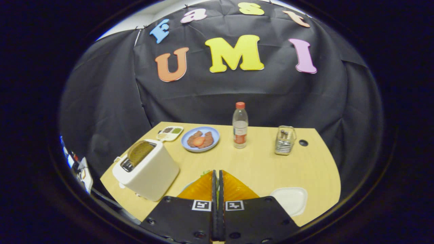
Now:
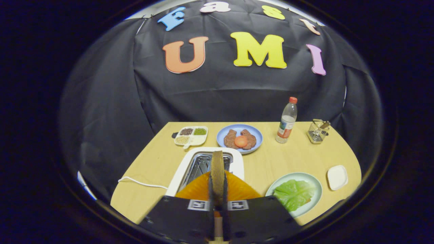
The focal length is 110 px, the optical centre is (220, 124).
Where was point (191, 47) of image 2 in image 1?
[176, 58]
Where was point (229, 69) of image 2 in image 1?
[207, 76]
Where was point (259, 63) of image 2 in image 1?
[233, 68]
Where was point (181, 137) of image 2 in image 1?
[162, 134]
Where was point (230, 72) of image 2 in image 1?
[207, 78]
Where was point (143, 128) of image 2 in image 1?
[144, 125]
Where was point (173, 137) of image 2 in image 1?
[158, 133]
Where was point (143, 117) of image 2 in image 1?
[144, 117]
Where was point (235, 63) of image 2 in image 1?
[211, 70]
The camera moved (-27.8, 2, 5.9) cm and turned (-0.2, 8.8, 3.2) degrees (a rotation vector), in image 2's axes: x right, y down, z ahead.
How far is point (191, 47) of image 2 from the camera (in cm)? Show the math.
In image 1: (176, 58)
Lens distortion: too large to triangulate
Depth ≈ 51.9 cm
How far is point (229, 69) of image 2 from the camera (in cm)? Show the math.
In image 1: (207, 76)
Lens distortion: too large to triangulate
Depth ≈ 59.7 cm
